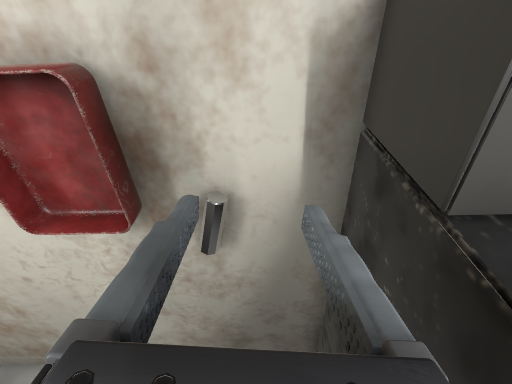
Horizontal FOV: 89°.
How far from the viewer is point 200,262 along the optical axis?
1.444 feet

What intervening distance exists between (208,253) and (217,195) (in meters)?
0.097

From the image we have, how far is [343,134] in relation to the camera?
30.3 cm

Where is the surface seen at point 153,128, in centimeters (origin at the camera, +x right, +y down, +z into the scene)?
(-12.0, -7.5, 30.4)

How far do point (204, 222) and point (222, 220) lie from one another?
2.5 cm

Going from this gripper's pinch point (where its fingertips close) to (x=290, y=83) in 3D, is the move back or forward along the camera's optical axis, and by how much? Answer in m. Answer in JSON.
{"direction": "forward", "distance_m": 0.105}

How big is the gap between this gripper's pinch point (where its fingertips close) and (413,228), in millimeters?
126

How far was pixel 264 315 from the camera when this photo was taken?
1.743 ft

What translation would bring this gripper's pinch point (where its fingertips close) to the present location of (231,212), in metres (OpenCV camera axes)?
(-0.033, 0.017, 0.208)

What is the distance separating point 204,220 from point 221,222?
0.023 meters

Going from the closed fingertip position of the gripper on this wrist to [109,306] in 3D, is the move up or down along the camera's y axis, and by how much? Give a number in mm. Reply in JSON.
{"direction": "down", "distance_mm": 21}

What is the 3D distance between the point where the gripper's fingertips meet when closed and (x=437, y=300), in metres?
0.135

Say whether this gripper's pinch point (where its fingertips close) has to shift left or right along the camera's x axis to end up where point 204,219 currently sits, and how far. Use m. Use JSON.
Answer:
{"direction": "left", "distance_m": 0.067}

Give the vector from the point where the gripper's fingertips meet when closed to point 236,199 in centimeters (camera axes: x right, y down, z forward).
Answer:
(-2.4, -0.2, 19.4)

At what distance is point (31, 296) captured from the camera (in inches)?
20.05

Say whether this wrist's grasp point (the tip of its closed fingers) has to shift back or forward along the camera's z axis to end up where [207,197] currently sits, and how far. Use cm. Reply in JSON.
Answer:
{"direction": "forward", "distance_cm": 16.9}

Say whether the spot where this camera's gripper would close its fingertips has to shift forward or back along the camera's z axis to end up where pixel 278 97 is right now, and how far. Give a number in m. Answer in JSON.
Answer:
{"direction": "forward", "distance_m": 0.113}

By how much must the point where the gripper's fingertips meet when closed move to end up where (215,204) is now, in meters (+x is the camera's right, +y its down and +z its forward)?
(-0.049, 0.003, 0.162)

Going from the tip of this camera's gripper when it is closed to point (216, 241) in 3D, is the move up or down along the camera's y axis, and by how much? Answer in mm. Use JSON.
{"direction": "down", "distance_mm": 59}

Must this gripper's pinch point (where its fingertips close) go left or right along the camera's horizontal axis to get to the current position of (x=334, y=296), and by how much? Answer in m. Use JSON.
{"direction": "right", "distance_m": 0.034}
